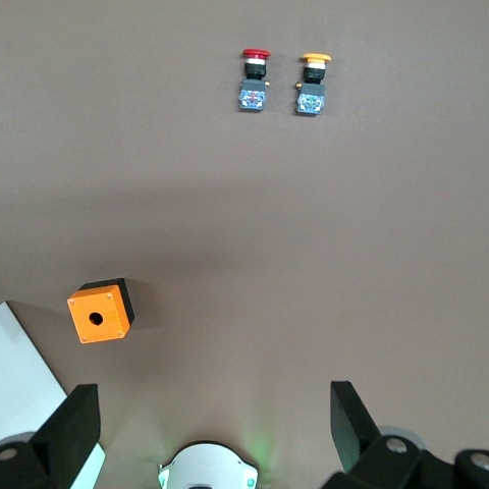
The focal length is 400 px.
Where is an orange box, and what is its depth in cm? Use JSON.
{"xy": [101, 308], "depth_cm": 59.6}
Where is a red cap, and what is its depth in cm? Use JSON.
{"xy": [251, 53], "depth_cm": 52.5}
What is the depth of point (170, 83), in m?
0.564
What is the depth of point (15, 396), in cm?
60.5
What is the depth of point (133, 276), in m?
0.649
